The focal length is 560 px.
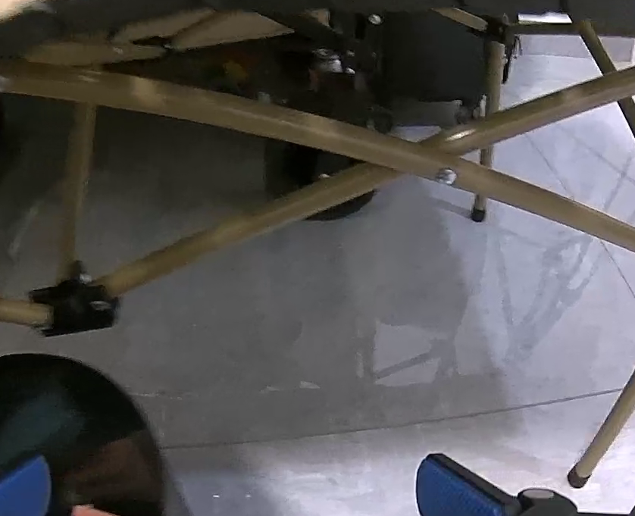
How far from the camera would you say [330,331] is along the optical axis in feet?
2.225

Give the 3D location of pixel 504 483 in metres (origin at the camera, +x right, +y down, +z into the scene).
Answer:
(0.198, 0.223, 0.523)

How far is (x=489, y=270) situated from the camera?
747mm

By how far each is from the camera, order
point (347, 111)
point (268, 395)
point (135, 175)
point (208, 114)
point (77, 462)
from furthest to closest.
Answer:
point (135, 175)
point (347, 111)
point (268, 395)
point (77, 462)
point (208, 114)

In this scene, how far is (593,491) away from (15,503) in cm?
57.5

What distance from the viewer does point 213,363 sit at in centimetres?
64.8

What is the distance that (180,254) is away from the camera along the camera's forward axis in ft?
0.941

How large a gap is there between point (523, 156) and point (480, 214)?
218 mm

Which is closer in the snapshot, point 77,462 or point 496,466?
point 77,462

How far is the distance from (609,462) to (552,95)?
45.7 cm

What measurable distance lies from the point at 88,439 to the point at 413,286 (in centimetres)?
47.4

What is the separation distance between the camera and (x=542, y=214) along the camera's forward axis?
0.271m

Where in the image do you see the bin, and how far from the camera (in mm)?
[14,423], 343 mm

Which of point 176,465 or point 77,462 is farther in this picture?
point 176,465

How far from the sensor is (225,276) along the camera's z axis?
0.754m

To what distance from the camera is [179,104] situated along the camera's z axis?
0.213 meters

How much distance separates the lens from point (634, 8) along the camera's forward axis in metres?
0.121

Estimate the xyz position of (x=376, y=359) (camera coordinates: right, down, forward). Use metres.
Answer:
(0.069, 0.116, 0.645)
